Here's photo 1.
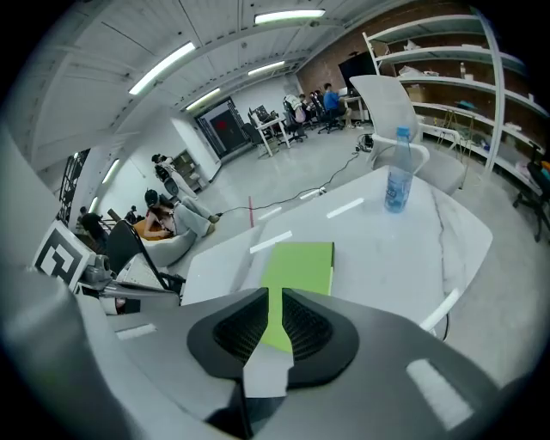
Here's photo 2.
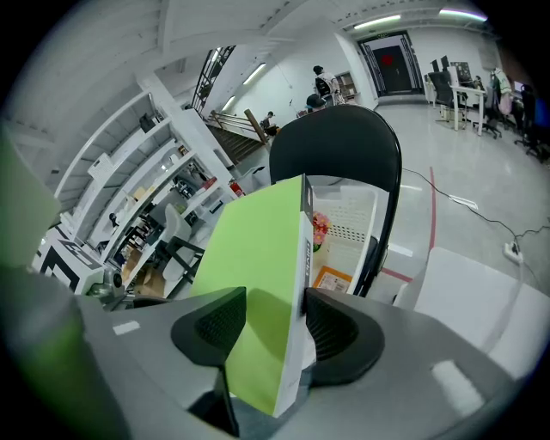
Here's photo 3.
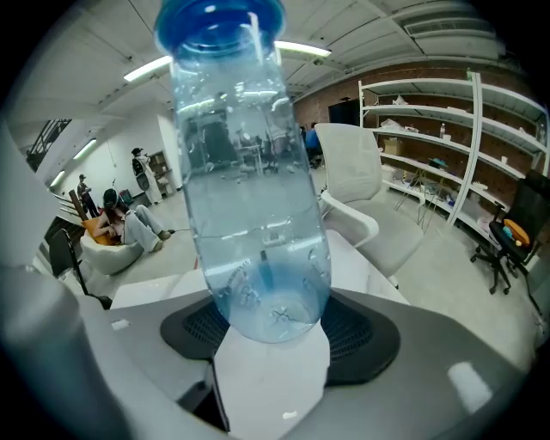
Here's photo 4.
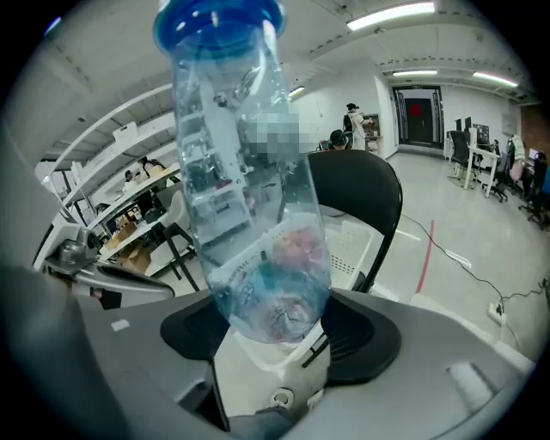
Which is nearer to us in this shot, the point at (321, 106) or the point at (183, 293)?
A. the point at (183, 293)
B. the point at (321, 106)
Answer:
A. the point at (183, 293)
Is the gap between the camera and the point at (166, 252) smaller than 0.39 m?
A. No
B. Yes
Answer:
A. No
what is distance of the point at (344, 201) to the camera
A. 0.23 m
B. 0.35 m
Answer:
B. 0.35 m
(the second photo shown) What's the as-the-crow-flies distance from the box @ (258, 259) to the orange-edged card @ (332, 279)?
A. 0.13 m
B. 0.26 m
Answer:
B. 0.26 m
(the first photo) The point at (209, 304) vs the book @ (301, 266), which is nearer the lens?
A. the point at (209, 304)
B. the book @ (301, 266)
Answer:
A. the point at (209, 304)
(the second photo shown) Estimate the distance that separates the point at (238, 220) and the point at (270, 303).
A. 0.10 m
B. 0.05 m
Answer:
A. 0.10 m
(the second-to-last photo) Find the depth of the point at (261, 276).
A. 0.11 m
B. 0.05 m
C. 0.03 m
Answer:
B. 0.05 m
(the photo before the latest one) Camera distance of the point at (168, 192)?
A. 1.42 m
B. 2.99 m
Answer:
B. 2.99 m
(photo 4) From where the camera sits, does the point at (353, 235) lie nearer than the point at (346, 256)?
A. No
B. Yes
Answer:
B. Yes
